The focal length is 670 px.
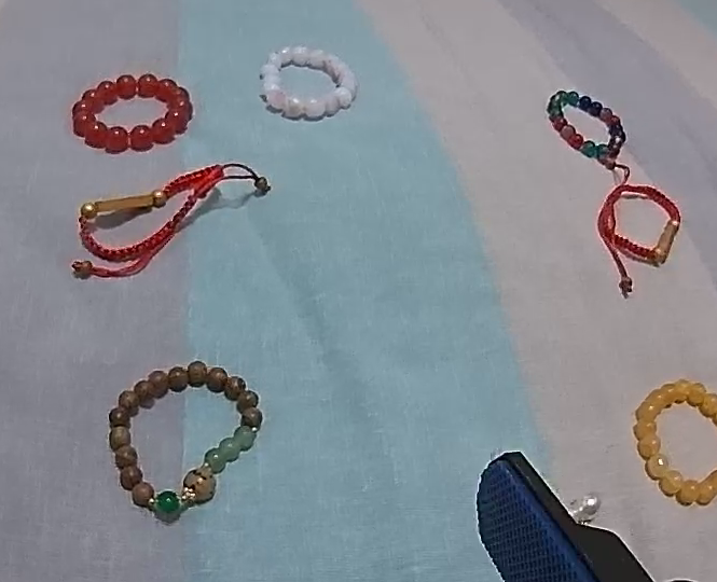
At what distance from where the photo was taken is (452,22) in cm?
52.5

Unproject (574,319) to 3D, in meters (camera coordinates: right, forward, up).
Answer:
(0.108, 0.317, -0.014)

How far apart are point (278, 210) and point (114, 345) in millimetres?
111

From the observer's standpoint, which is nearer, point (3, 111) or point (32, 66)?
point (3, 111)

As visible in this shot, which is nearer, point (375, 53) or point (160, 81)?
point (160, 81)

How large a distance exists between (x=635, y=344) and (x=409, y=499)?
0.15m

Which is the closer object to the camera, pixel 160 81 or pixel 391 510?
pixel 391 510

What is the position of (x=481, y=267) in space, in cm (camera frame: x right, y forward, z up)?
(6.2, 32.8, 1.1)

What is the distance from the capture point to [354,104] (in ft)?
1.33

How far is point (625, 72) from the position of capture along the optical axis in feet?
1.70

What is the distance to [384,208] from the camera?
34.4 centimetres

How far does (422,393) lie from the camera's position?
0.902ft

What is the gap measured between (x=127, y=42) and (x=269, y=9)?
0.406 feet

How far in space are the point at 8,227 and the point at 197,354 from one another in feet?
0.40

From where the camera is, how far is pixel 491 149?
398 mm

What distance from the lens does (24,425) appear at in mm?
229

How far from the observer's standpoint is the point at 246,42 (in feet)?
1.48

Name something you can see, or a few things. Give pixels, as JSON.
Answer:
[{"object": "yellow bead bracelet", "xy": [690, 442]}, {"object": "white bead bracelet", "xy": [307, 83]}, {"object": "red bead bracelet", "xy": [133, 112]}]
